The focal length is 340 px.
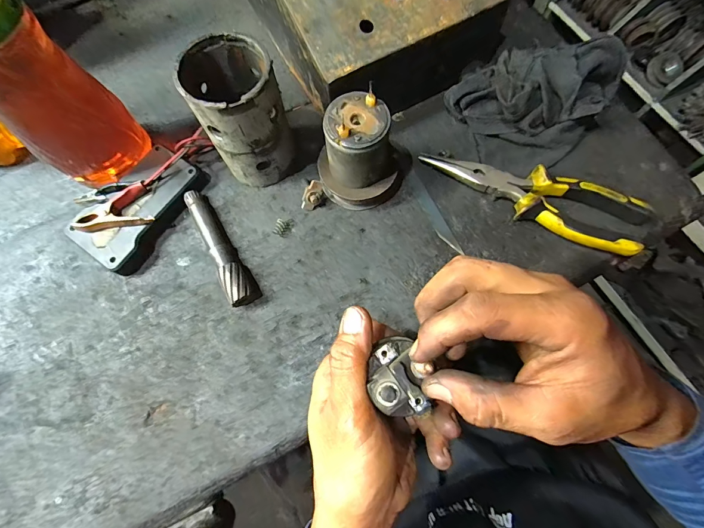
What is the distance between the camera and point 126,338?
298mm

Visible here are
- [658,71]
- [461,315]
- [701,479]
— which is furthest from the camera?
[658,71]

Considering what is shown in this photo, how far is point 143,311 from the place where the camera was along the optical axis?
0.994 feet

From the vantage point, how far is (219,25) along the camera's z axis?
0.415m

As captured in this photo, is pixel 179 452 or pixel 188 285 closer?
pixel 179 452

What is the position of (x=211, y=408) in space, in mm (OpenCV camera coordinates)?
(-114, 117, 278)

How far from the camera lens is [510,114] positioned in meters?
0.309

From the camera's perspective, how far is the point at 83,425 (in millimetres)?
281

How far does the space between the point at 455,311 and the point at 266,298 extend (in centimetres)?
18.3

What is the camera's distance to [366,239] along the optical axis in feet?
1.035

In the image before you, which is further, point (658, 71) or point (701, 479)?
point (658, 71)

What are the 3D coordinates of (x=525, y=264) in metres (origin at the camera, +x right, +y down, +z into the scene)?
(0.154, 0.001, 0.304)

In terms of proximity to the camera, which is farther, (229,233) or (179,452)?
(229,233)

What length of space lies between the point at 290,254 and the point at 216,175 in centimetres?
11.4

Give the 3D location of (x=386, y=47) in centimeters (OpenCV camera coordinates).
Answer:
(2.9, -17.8, 28.2)

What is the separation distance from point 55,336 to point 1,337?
0.156 ft

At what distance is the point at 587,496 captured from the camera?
0.356 meters

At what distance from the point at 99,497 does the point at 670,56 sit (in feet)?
4.593

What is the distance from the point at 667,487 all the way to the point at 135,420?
16.17 inches

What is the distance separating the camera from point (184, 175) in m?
0.320

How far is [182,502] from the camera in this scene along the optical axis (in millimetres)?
259

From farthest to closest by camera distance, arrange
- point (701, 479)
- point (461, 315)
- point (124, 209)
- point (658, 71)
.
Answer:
point (658, 71) → point (124, 209) → point (701, 479) → point (461, 315)

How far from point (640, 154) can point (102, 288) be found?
52.4 cm
